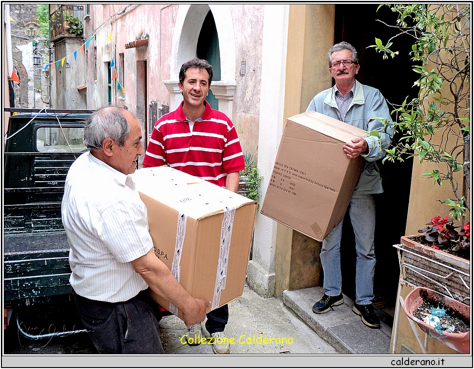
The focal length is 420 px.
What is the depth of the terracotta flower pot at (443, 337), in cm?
176.0
